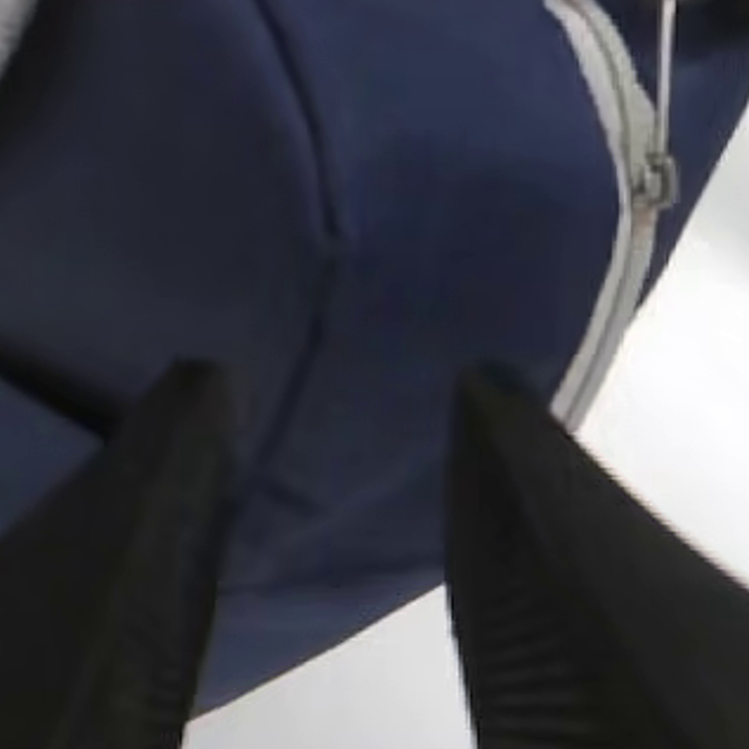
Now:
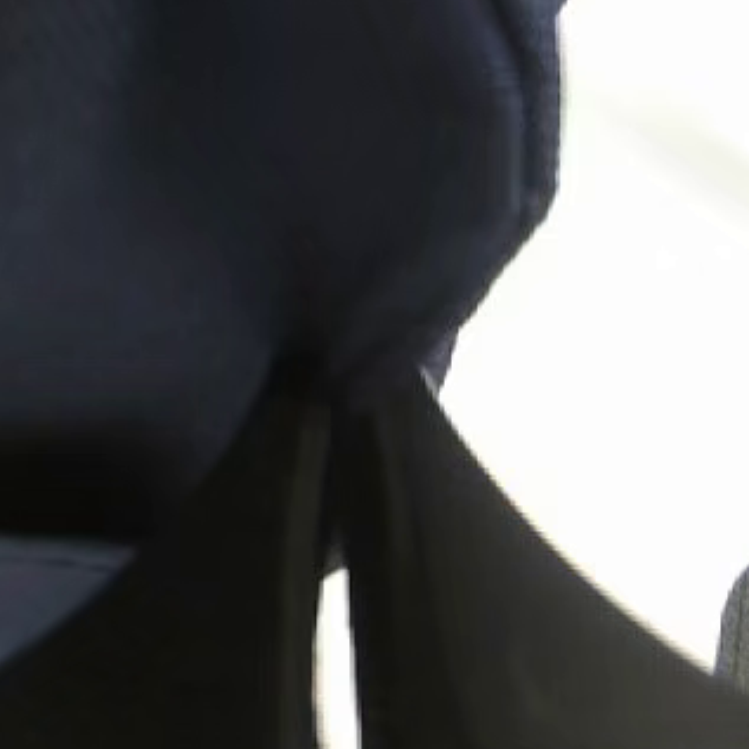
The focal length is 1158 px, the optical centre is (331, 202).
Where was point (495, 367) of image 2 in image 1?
[683, 468]
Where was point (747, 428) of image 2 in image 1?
out of view
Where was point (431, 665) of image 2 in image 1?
on the gripper
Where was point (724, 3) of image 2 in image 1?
out of view
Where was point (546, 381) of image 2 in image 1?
[730, 487]
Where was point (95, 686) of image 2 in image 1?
on the gripper
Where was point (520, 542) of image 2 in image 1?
on the gripper
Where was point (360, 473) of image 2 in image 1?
on the gripper
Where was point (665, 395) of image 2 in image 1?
out of view
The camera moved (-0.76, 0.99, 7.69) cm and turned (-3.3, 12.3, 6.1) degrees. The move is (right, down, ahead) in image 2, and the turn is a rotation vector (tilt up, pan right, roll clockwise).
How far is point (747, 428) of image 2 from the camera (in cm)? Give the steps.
In image 1: out of view, so can't triangulate
Estimated depth ≈ 37.1 cm
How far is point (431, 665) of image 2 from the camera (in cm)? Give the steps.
In image 1: it moves with the camera, so can't triangulate
Estimated depth ≈ 6.7 cm
